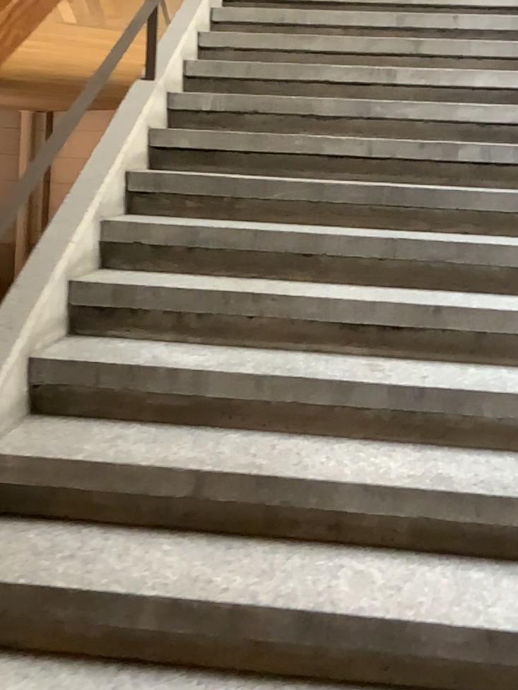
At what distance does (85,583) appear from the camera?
221cm

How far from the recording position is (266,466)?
2535 mm

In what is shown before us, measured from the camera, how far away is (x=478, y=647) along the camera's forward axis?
83.4 inches

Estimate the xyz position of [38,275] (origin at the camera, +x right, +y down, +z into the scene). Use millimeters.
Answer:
(-584, -182, 2978)

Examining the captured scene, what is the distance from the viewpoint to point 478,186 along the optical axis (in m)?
3.67

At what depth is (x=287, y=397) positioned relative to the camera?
9.19ft

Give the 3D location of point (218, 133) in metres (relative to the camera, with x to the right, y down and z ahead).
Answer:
(-0.15, -0.78, 4.12)

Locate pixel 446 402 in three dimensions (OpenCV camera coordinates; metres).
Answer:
(0.45, 0.14, 2.76)

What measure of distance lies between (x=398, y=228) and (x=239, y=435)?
3.51 feet

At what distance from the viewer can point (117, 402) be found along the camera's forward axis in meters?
2.82

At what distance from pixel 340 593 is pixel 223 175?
195 centimetres

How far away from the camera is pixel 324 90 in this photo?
14.3 feet

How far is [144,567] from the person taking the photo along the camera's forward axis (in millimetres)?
2291

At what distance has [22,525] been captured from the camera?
97.8 inches
